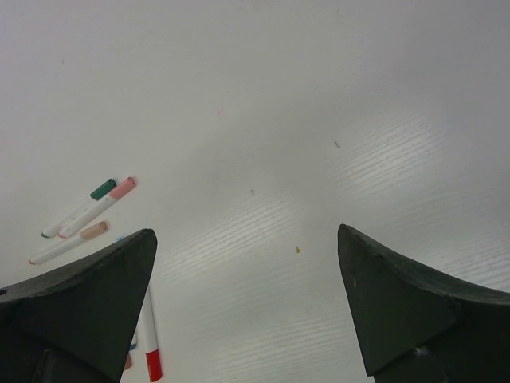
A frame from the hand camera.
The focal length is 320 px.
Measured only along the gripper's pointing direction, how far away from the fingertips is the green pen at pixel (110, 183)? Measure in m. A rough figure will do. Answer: 0.16
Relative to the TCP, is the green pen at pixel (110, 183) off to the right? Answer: No.
